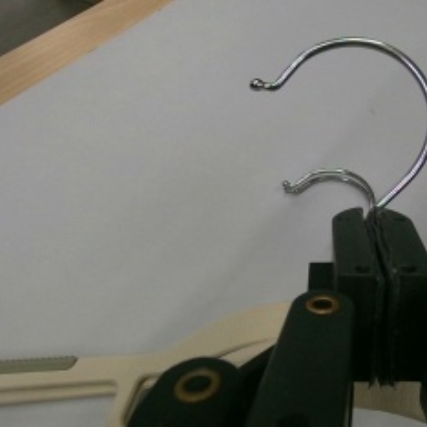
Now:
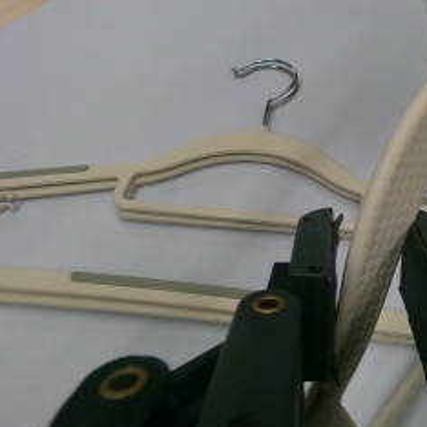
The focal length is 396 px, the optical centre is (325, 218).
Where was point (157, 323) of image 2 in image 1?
out of view
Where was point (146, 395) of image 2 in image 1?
on the gripper
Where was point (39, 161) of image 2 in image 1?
[10, 333]
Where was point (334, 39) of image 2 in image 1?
[418, 133]
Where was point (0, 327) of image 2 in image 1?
out of view
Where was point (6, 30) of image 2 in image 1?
out of view
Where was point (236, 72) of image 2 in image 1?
[288, 187]
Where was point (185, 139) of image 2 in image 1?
[215, 302]
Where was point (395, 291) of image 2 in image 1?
out of view
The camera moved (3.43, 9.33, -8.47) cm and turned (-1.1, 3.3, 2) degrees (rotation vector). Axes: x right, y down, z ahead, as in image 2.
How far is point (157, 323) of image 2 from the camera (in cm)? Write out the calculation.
In image 1: out of view, so can't triangulate
Depth ≈ 20.0 cm
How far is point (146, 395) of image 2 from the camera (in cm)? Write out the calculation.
In image 1: it moves with the camera, so can't triangulate
Depth ≈ 5.5 cm
